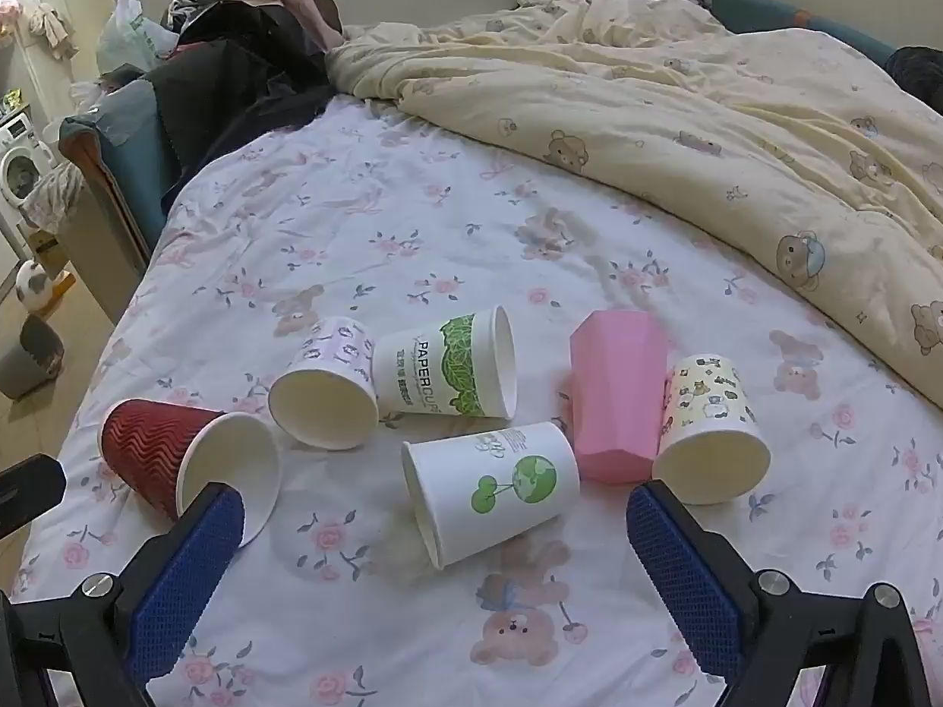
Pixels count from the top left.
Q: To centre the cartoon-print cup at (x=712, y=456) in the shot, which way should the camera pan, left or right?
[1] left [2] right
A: [2] right
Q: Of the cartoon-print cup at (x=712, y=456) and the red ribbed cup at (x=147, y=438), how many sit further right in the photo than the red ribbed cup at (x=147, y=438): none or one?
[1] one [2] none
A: [1] one
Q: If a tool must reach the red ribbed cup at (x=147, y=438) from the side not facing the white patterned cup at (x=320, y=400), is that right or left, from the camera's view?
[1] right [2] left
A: [2] left
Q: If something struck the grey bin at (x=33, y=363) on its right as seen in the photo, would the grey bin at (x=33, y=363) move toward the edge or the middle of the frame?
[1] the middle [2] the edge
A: [2] the edge
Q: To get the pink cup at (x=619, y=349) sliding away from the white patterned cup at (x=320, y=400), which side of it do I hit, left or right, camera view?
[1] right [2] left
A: [2] left
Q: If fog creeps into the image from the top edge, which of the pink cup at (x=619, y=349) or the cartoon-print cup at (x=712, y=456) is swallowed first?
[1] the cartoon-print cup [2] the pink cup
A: [2] the pink cup
